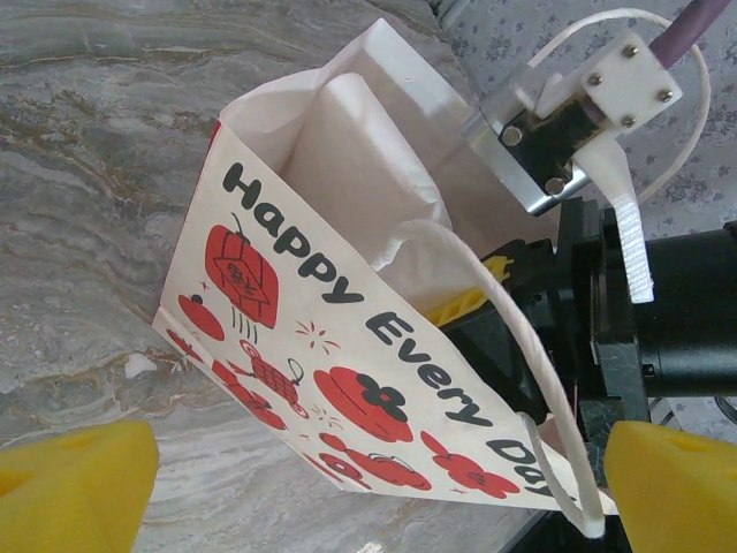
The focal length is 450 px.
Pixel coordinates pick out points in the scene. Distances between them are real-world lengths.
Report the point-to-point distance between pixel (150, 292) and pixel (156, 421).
Measured in 3D, the distance from pixel (150, 292) to pixel (156, 421) is 102 mm.
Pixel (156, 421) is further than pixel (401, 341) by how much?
The extra depth of pixel (156, 421) over pixel (401, 341) is 166 mm.
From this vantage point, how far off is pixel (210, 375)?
Pixel (210, 375) is at a depth of 354 mm.
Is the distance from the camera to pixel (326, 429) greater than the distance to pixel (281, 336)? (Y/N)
Y
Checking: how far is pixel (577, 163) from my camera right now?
The depth of pixel (577, 163) is 129 mm.
